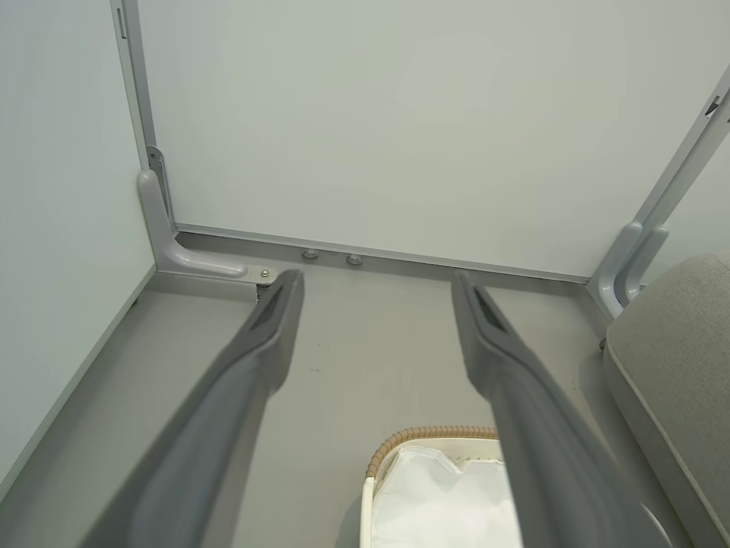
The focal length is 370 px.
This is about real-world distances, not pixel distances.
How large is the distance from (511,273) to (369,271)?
312 millimetres

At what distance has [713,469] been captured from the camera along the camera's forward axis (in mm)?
419

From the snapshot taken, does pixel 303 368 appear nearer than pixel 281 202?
Yes

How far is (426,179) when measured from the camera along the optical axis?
67.3 centimetres

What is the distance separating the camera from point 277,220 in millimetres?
716

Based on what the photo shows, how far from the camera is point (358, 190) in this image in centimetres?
68.2

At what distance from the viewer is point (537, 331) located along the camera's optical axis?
0.767 m

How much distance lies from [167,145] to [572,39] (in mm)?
667

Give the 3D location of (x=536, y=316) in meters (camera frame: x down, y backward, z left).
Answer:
(0.091, -0.801, -0.373)

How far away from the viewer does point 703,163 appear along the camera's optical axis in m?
0.659

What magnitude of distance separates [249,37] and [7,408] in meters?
0.535

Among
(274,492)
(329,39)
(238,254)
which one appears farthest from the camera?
(238,254)

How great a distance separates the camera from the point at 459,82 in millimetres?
571

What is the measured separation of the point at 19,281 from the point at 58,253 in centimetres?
5.5

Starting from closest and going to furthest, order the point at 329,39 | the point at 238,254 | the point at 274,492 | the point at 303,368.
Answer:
the point at 274,492, the point at 329,39, the point at 303,368, the point at 238,254

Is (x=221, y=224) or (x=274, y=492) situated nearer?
(x=274, y=492)

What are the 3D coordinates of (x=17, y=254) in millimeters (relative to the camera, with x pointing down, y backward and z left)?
(-18, -330, 321)

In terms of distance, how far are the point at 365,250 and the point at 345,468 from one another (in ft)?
1.345

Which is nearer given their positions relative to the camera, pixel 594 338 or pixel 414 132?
pixel 414 132

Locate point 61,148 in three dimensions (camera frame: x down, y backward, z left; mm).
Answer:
(-128, -363, 308)

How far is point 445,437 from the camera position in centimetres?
40.9

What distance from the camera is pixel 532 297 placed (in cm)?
85.0

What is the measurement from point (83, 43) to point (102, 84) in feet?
0.160
